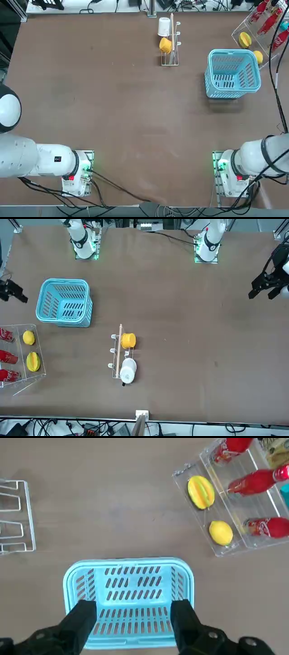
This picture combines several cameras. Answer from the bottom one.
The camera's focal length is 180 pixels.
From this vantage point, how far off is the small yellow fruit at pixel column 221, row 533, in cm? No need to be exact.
53 cm
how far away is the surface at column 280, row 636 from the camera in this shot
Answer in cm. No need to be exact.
65 cm
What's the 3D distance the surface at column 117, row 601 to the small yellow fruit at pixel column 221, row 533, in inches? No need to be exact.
16 in
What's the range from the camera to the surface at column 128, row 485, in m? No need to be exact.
0.56 m
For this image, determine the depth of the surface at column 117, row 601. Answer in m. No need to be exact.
0.62 m
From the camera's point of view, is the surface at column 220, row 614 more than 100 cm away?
no
